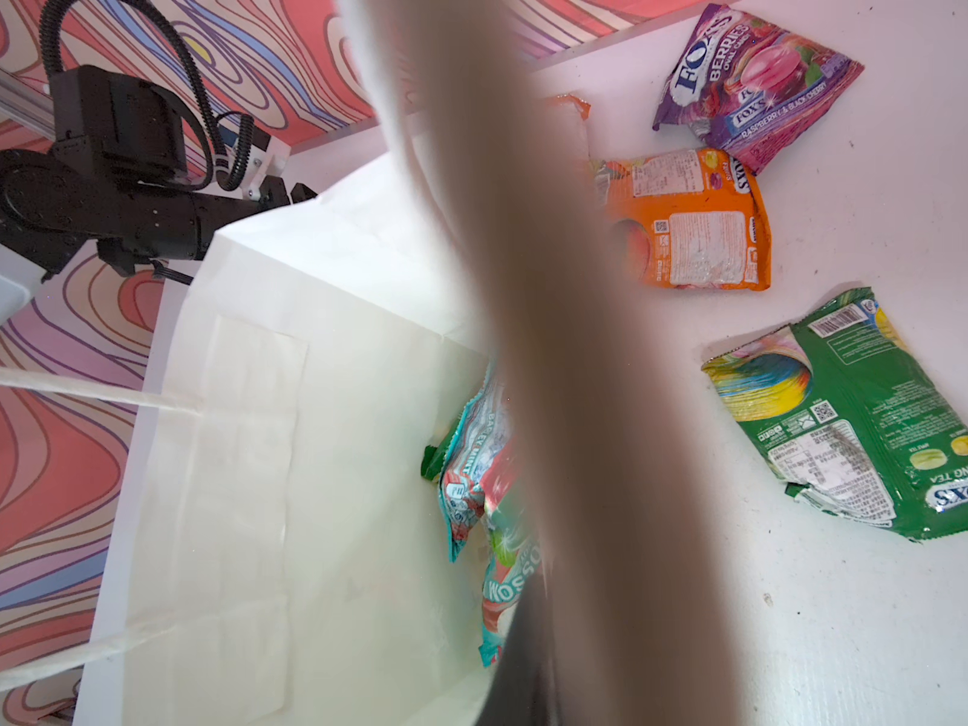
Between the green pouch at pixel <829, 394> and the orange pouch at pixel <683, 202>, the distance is 18.0 centimetres.
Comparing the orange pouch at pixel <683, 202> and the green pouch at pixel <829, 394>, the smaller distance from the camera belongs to the green pouch.
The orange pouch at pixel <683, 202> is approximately 13.3 centimetres in width.
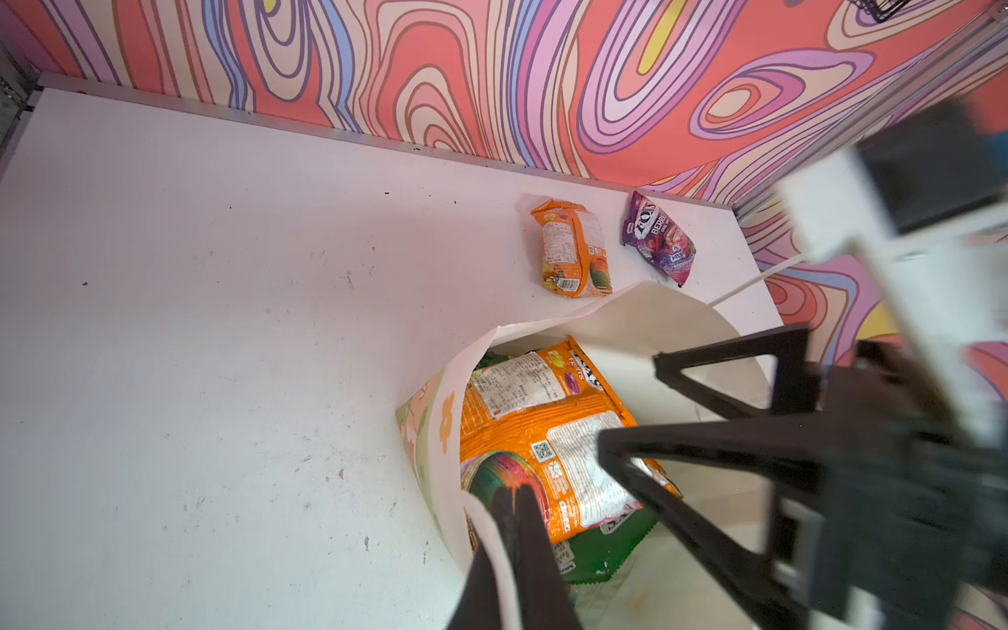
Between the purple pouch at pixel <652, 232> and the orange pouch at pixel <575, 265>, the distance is 20.9 centimetres.
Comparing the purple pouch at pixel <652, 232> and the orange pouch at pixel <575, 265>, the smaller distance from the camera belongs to the orange pouch.
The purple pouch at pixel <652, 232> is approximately 8.1 centimetres in width.
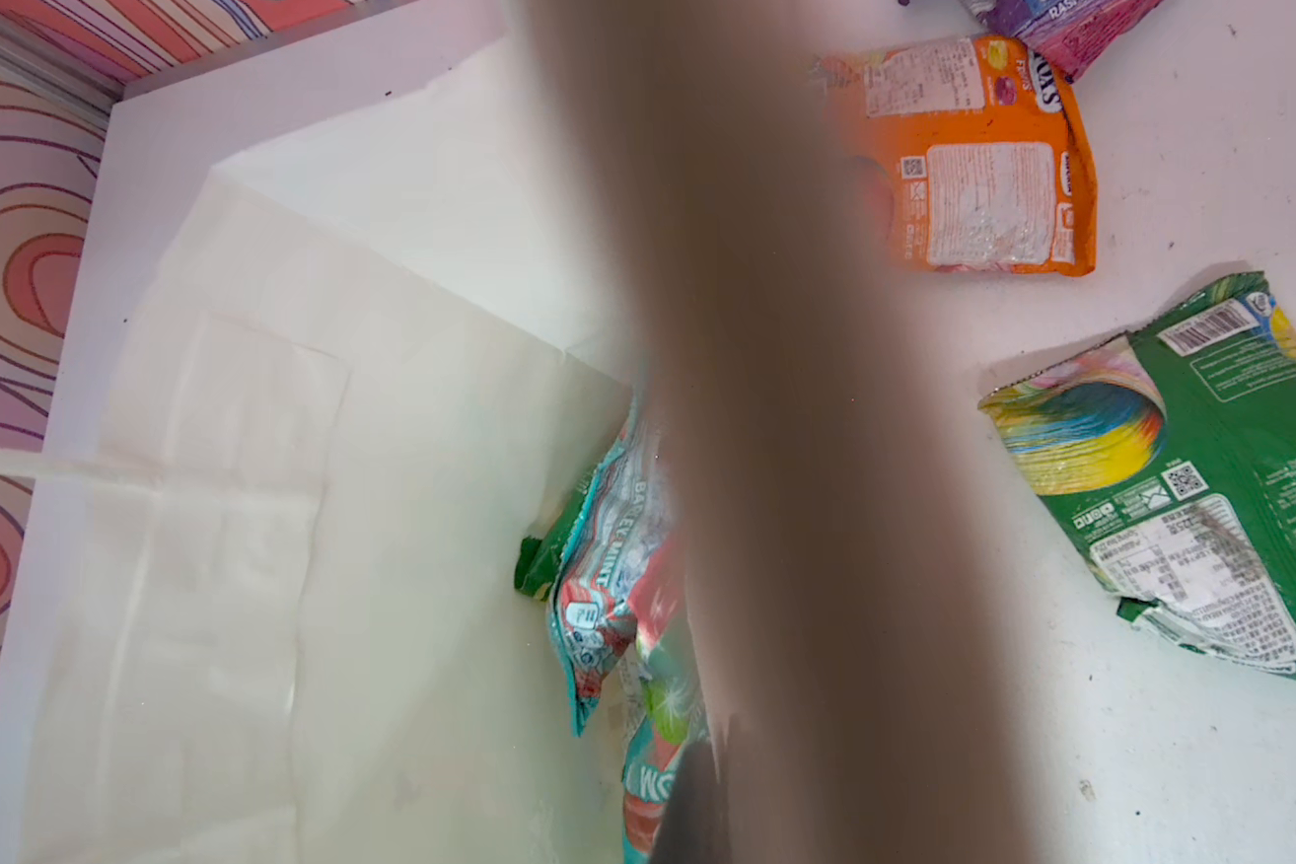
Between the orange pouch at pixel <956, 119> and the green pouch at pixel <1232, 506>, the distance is 20.6 centimetres.
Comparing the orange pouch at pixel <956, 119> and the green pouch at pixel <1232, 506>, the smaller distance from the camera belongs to the green pouch.
